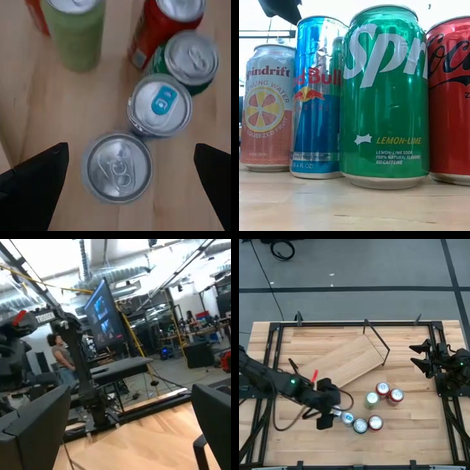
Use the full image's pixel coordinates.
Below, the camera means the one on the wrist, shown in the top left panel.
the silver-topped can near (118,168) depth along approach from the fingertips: 5 cm
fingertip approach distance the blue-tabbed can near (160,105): 7 cm
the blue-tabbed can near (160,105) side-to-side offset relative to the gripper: 3 cm right
